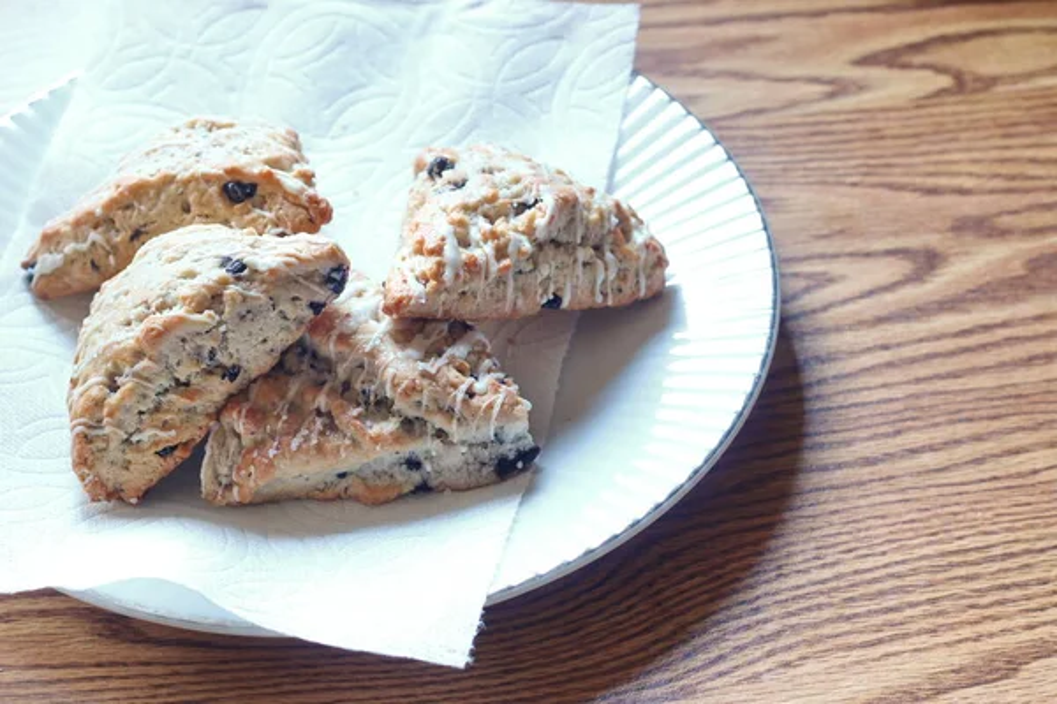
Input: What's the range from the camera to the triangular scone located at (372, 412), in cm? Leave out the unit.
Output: 53.1
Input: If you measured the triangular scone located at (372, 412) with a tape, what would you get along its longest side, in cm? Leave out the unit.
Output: 9.8
